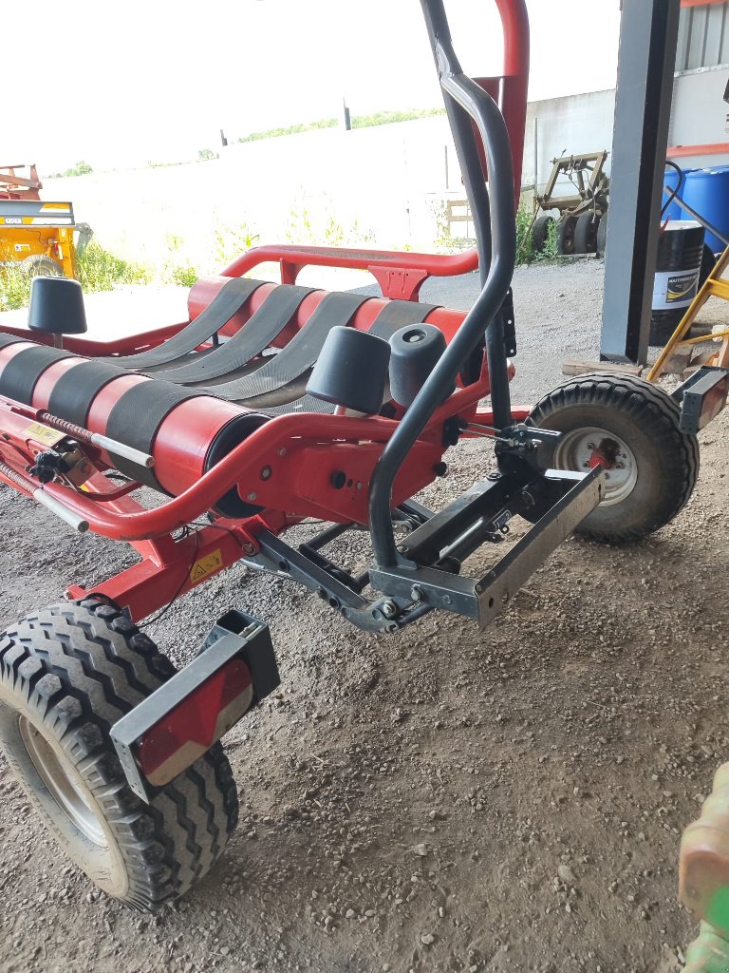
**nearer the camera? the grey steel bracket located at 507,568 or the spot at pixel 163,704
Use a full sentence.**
When the grey steel bracket located at 507,568 and the spot at pixel 163,704 are compared by distance to the camera, the closer is the spot at pixel 163,704.

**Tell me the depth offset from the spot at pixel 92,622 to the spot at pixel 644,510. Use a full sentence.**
Subtracting the depth of the spot at pixel 92,622 from that of the spot at pixel 644,510 gives 143 cm.

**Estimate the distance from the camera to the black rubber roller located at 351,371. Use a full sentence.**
The camera's distance to the black rubber roller located at 351,371 comes out to 336 cm.

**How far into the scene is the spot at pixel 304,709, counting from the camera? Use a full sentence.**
The range from the camera to the spot at pixel 304,709 is 414 cm.

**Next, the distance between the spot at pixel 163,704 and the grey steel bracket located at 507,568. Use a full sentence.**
The 3D distance between the spot at pixel 163,704 and the grey steel bracket located at 507,568 comes to 118 cm.

